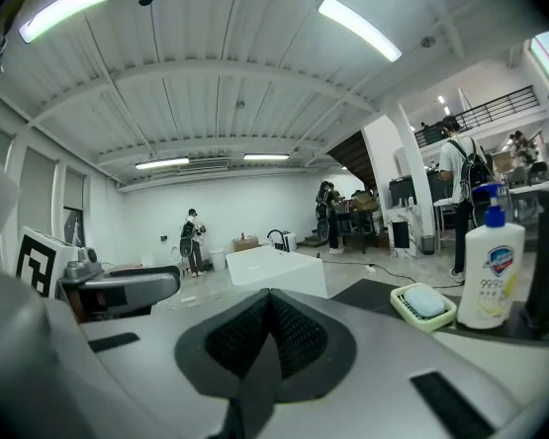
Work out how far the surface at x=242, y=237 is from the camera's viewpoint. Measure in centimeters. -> approximately 424.1 centimeters
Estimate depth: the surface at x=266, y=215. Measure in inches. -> approximately 205.9 inches
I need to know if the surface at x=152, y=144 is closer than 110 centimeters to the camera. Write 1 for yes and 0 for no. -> 0
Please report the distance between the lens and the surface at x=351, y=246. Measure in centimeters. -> approximately 373.7 centimeters
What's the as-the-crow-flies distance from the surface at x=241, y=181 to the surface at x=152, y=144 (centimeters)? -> approximately 294.3 centimeters
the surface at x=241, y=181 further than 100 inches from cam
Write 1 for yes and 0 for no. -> 1
